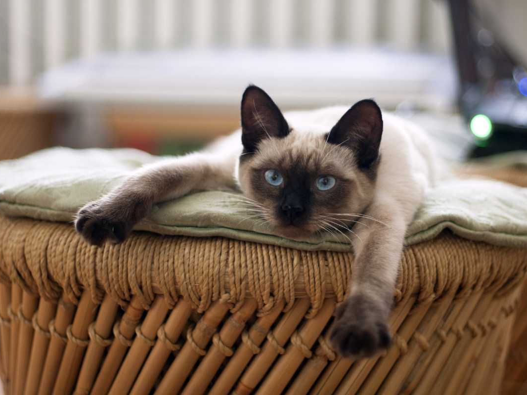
Input: Estimate the distance that separates the siamese cat at (303, 195) and pixel (261, 255). Report lengths in mm. Digits only.
Output: 61
Input: Estimate the camera's range to the siamese cat. Report lengths in mm. Digits only.
Output: 557
Input: What's the depth of pixel (277, 328) in this frame, in mm? Digits only.
Output: 519
Input: what depth is pixel (261, 255) at
Report lengths in mm. Digits only.
Output: 517
Input: Given 700mm, is pixel (57, 219) nearer the camera than that? (yes/no)
Output: yes
Input: What is the distance between the camera and pixel (264, 217), in mm? Digits only.
Output: 544
